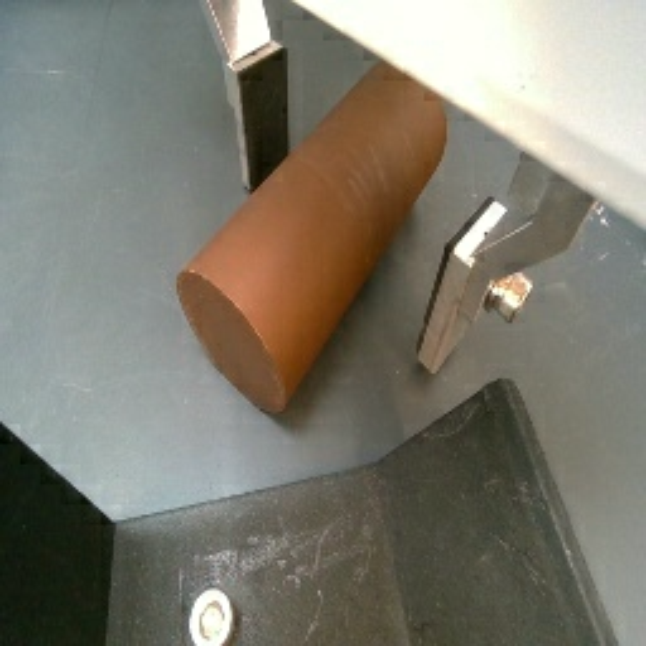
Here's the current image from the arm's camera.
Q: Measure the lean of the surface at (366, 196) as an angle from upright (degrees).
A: 49
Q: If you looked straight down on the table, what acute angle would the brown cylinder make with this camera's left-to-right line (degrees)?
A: 54
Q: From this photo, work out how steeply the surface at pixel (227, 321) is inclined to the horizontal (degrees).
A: 89
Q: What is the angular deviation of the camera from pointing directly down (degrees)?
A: 35
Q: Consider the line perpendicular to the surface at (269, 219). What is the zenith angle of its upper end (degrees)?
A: 6
